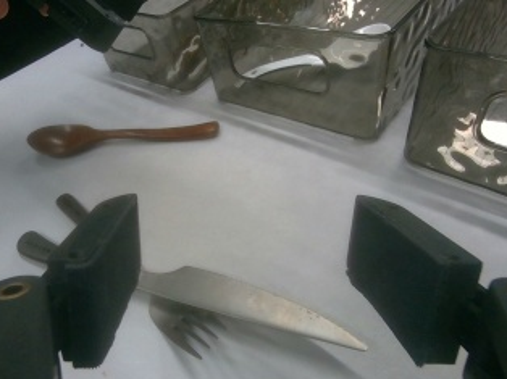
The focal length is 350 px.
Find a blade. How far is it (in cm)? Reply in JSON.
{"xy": [251, 300], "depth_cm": 16.7}
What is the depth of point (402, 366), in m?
0.15
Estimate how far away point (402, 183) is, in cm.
21.5
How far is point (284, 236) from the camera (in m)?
0.21
